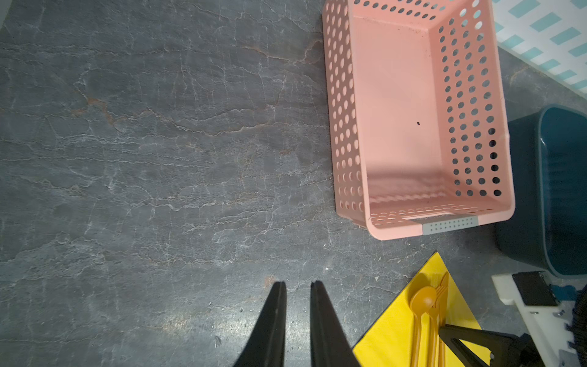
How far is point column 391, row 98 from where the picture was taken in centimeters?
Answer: 30.9
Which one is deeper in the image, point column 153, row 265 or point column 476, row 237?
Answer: point column 476, row 237
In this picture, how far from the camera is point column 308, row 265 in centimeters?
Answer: 25.9
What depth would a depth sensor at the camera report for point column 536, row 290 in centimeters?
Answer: 22.7
